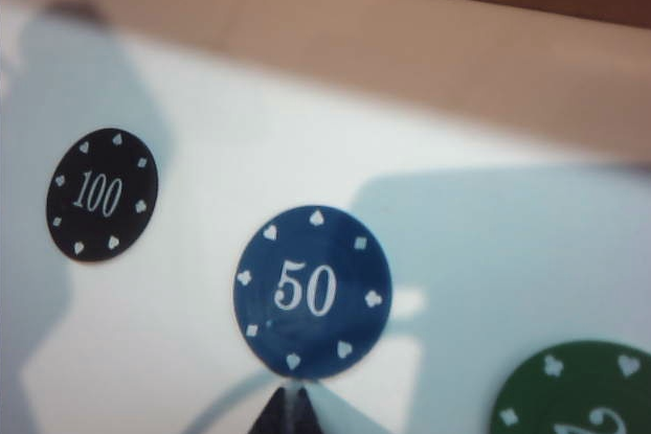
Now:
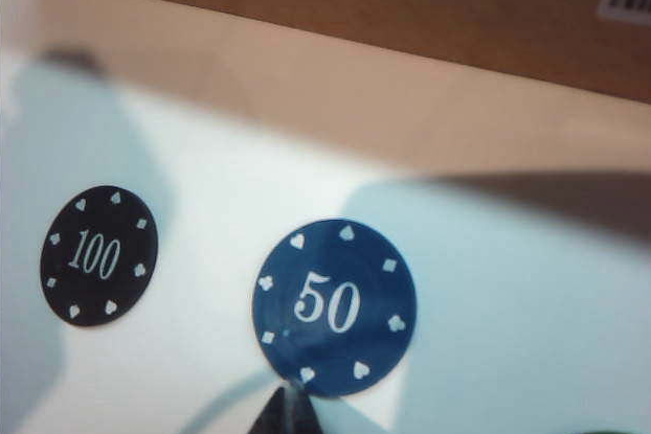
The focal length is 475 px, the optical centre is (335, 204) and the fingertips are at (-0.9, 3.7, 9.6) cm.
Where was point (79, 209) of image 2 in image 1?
[82, 152]
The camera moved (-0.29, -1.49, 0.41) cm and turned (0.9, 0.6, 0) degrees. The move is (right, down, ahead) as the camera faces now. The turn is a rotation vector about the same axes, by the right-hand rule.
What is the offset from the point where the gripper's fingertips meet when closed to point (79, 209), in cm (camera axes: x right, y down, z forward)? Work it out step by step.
Match in image 1: (82, 152)
Lens distortion: small
With the camera's turn undone = (82, 152) rotated by (-0.9, -0.6, 0) degrees = (76, 159)
Parallax in y = 159 - 209 = -50 px
Pixels from centre = 159 - 204 = -45 px
Depth = (focal length * move down - pixels from centre * move ahead) / parallax = (475 * (-1.49) - (-45) * 0.41) / (-50) = (-707.75 - (-18.45)) / (-50) = -689.3 / (-50) = 13.8 cm
Right of the camera = (x - centre x) * depth / focal length = (79 - 335) * 13.8 / 475 = -7.4 cm
Down from the camera = (y - centre y) * depth / focal length = (209 - 204) * 13.8 / 475 = 0.1 cm
From the fingertips = (right, down, depth) - fingertips = (-7.4, 0.1, 13.8) - (-0.9, 3.7, 9.6) = (-6.5, -3.6, 4.2) cm
If I closed now, would that point be between the fingertips? no
